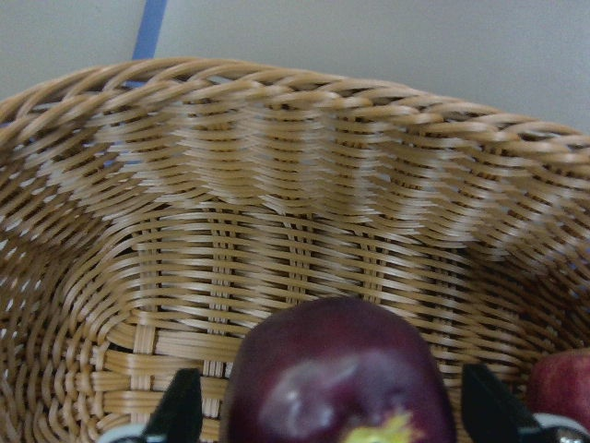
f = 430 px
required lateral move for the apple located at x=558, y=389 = right
